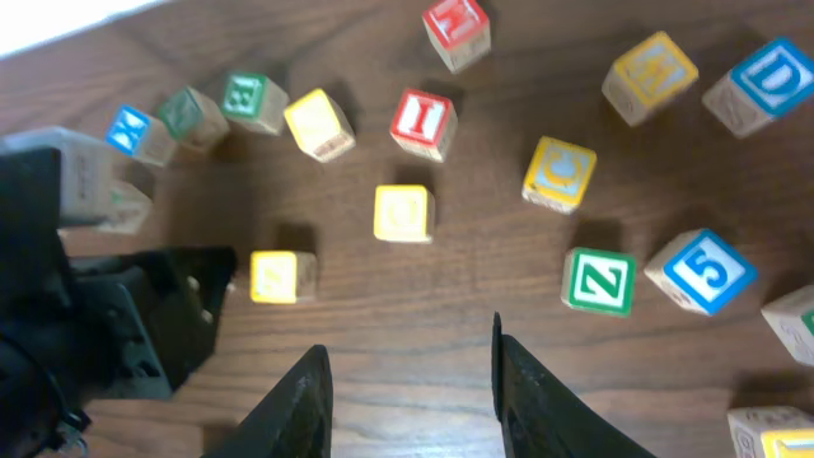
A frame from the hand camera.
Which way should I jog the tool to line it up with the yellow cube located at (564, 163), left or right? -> right
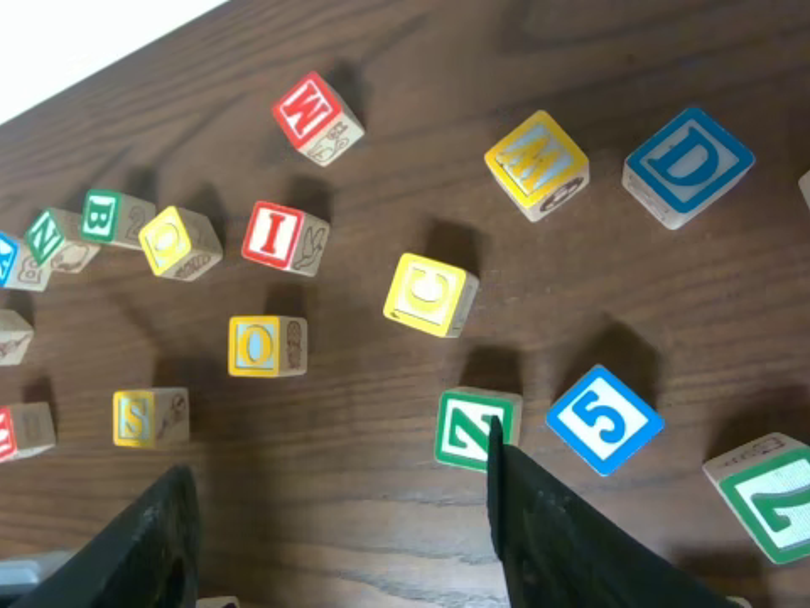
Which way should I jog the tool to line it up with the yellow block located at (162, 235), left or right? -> left
